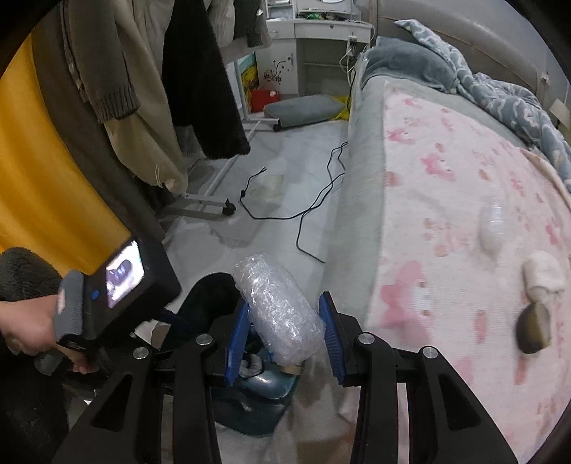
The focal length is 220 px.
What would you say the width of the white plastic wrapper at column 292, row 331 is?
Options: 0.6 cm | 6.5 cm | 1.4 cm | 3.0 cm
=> 3.0 cm
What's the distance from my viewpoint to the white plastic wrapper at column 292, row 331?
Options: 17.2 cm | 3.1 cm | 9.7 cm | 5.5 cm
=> 9.7 cm
